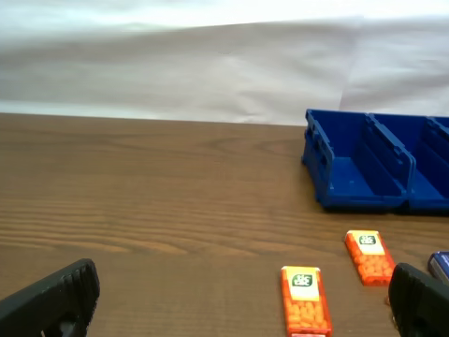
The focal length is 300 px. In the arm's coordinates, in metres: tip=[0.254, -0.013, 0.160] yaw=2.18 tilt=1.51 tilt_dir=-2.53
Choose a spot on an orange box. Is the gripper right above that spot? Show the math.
Orange box: at (305, 300)
Spot straight below the gripper: below the picture
Gap right in the picture ≈ 0.064 m
Gap up in the picture ≈ 0.114 m
Picture right, in the arm's axes = (cos(yaw), sin(yaw)) = (cos(2.18), sin(2.18)) = (-0.572, 0.820)
Picture up, in the arm's axes = (-sin(yaw), cos(yaw)) = (-0.820, -0.572)
Move = gap right * picture right + gap up * picture up = 0.064 * (-0.572, 0.820) + 0.114 * (-0.820, -0.572) = (-0.130, -0.013) m
Goal = tip + move = (0.254, -0.013) + (-0.130, -0.013) = (0.124, -0.026) m
Length of the move = sqrt((-0.130)^2 + (-0.013)^2) = 0.131 m
Lined up (within 0.02 m)? 0.131 >= 0.02, so no
